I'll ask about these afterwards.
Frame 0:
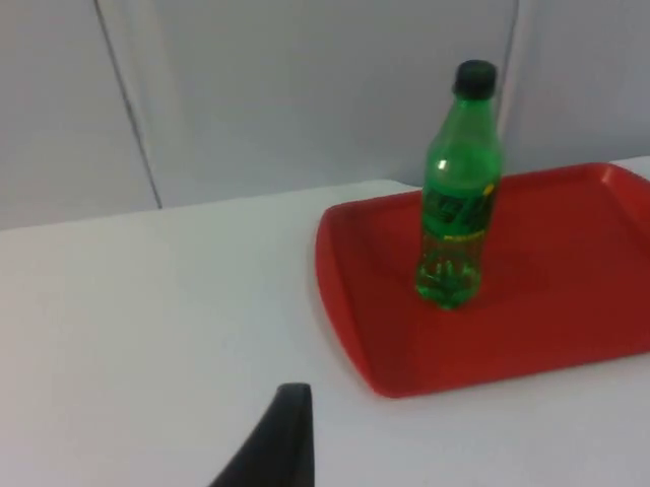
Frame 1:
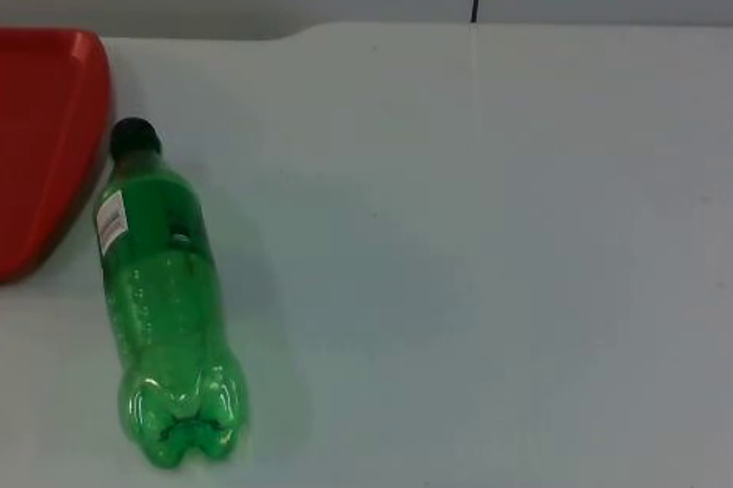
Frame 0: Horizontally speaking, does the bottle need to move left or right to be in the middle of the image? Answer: Left
